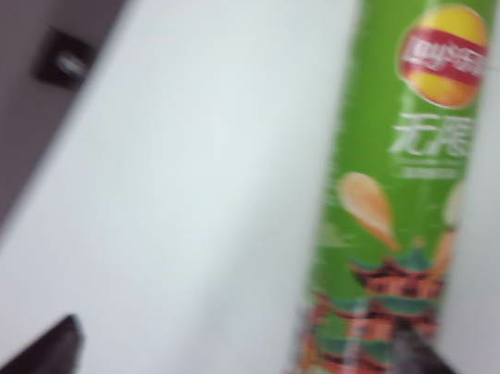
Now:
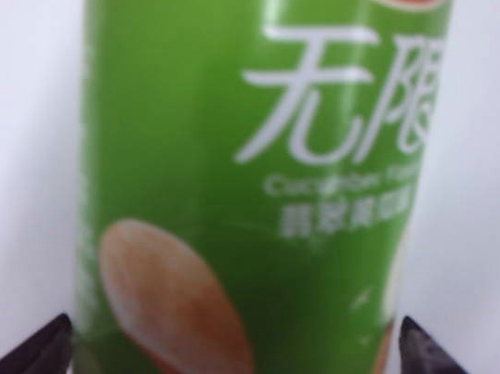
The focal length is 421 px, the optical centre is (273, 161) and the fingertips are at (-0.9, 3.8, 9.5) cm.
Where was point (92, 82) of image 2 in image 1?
[345, 132]
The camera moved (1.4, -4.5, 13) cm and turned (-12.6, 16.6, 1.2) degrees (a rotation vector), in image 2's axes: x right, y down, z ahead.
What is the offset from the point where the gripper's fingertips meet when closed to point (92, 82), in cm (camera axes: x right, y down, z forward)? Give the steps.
Same point in image 1: (345, 132)
Lens distortion: small
With the camera's turn undone = (345, 132) rotated by (12.6, -16.6, -1.2) degrees = (220, 36)
Parallax in x = 220 - 92 = 128 px
Pixels from centre = 220 - 273 = -53 px
Depth = (focal length × move right - pixels from centre × move ahead) / parallax = (421 × 1.4 - (-53) × 13) / 128 = (589.4 - (-689)) / 128 = 1278.4 / 128 = 10.0 cm
Right of the camera = (x - centre x) × depth / focal length = (92 - 273) × 10.0 / 421 = -4.3 cm
Down from the camera = (y - centre y) × depth / focal length = (82 - 161) × 10.0 / 421 = -1.9 cm
From the fingertips = (right, down, depth) - fingertips = (-4.3, -1.9, 10.0) - (-0.9, 3.8, 9.5) = (-3.4, -5.7, 0.5) cm
Between the fingers? no
